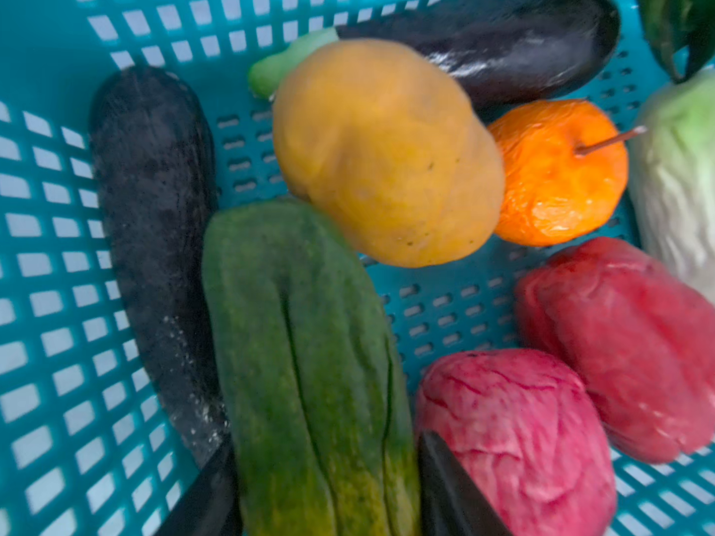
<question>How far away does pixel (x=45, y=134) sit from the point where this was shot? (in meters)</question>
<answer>About 0.100 m</answer>
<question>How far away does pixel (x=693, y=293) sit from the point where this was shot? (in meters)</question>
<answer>About 0.131 m</answer>
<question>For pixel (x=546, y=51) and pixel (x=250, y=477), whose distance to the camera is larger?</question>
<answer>Pixel (x=546, y=51)</answer>
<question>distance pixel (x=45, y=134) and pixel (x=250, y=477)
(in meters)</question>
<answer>About 0.117 m</answer>
